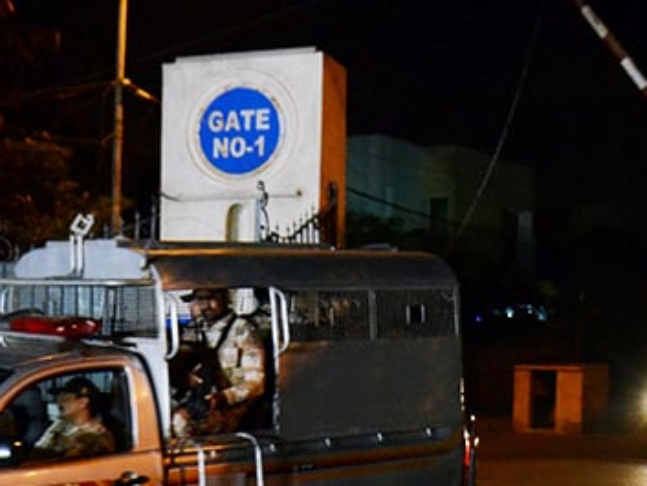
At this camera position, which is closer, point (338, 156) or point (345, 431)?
point (345, 431)

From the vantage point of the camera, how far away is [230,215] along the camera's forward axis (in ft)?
43.6

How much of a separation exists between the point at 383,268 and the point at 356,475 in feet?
4.35

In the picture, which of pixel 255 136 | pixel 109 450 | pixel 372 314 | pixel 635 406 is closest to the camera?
pixel 109 450

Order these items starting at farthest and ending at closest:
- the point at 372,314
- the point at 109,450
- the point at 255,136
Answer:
the point at 255,136 > the point at 372,314 > the point at 109,450

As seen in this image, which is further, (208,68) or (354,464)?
(208,68)

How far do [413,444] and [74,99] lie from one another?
47.5 feet

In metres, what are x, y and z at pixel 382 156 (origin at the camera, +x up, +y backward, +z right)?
(2.14, -35.34, 1.45)

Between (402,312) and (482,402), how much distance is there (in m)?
20.3

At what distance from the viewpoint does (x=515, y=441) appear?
20.9 metres

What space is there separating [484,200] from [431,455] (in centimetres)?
3073

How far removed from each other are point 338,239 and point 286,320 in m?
4.34

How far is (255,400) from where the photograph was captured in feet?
27.5

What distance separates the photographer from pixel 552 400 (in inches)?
898

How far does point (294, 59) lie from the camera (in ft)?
43.5

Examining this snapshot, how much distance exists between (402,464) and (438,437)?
390 mm

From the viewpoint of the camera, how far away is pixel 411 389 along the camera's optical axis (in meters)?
9.02

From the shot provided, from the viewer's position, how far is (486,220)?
39.9 meters

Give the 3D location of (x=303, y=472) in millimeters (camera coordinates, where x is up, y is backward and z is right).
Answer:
(-1369, -8356, -120)

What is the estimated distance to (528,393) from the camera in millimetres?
22773

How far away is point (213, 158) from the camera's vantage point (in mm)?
13591

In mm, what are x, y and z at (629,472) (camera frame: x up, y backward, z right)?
(-2710, -16694, 3614)

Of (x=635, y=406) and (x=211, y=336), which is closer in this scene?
(x=211, y=336)
